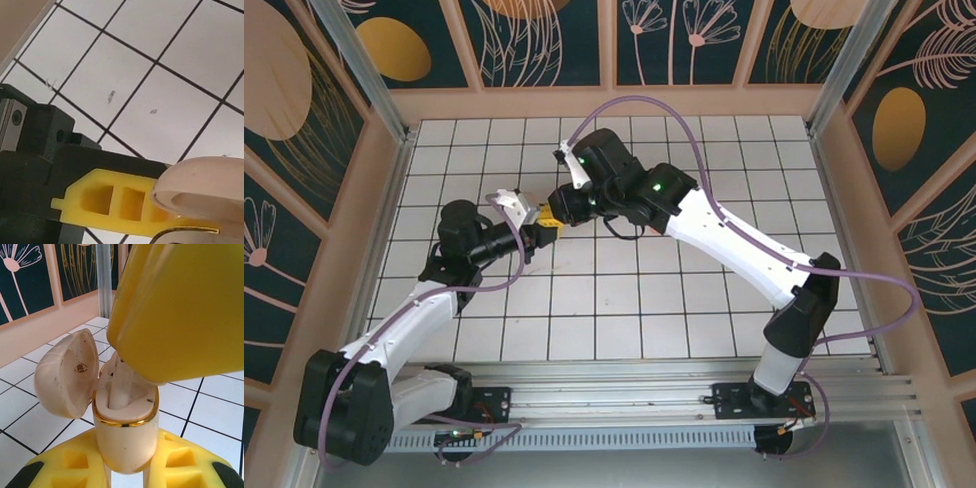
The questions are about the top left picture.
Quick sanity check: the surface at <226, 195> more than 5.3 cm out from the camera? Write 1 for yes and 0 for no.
1
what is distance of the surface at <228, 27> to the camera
42.8 cm
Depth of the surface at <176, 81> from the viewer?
43.8 cm
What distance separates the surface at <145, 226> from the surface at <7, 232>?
4.6 cm
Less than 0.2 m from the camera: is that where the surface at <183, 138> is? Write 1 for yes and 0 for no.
0
